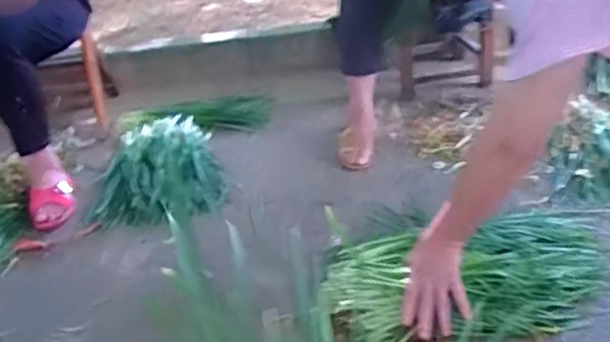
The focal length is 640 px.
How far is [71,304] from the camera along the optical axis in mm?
1254

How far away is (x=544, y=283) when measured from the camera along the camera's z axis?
109.8 cm

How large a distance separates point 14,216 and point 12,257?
0.546ft

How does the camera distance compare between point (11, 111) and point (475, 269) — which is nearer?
point (475, 269)

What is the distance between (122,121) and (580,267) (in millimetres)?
1269

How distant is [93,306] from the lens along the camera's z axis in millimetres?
1256

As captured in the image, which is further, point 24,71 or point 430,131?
point 430,131

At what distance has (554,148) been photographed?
159.7 cm

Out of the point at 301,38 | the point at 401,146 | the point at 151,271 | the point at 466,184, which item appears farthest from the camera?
the point at 301,38

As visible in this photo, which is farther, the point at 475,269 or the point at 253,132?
the point at 253,132

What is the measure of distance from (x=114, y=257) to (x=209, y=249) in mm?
206

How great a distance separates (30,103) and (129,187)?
0.967 ft

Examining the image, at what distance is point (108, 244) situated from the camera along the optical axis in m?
1.431

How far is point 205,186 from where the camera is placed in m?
1.554

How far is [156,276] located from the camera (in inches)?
53.30

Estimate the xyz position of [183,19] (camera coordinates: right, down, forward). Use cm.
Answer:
(-45.0, -56.5, 237.7)

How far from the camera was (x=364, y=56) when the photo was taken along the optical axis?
5.365 feet

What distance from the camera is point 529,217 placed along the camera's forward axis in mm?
1330

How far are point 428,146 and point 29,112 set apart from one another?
97.1cm

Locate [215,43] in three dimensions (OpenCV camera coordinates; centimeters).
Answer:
(-29.4, -42.0, 210.4)

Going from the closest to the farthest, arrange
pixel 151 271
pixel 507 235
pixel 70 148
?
pixel 507 235
pixel 151 271
pixel 70 148

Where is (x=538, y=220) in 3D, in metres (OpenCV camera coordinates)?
(0.482, 0.102, 1.320)

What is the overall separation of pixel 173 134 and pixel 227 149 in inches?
7.60
